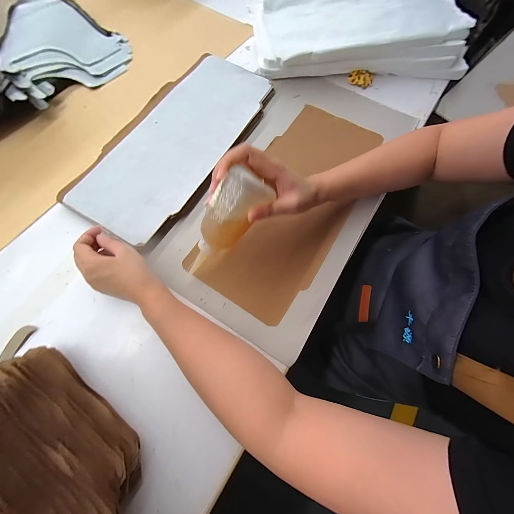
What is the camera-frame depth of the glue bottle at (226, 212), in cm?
28.3
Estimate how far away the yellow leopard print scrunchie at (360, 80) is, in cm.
49.4
